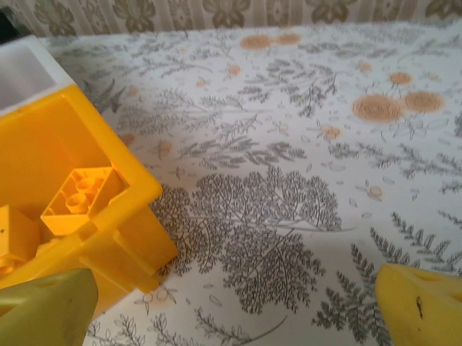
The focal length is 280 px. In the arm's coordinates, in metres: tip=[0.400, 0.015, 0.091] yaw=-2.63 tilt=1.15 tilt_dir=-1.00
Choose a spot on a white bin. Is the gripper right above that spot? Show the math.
White bin: pixel (25, 72)
Going straight down, the gripper lands at: (253, 331)
Offset right in the picture ~ -0.195 m
Offset up in the picture ~ 0.207 m
Picture right, in the arm's axes = (cos(yaw), sin(yaw)) = (cos(-2.63), sin(-2.63)) = (-0.872, -0.490)
Picture up, in the arm's axes = (-sin(yaw), cos(yaw)) = (0.490, -0.872)
Move = offset right * picture right + offset up * picture up = -0.195 * (-0.872, -0.490) + 0.207 * (0.490, -0.872) = (0.271, -0.085) m
Goal = tip + move = (0.400, 0.015) + (0.271, -0.085) = (0.671, -0.070) m
Length of the move = sqrt(0.271**2 + (-0.085)**2) = 0.284 m
Lined up (within 0.02 m)? 0.284 >= 0.02, so no
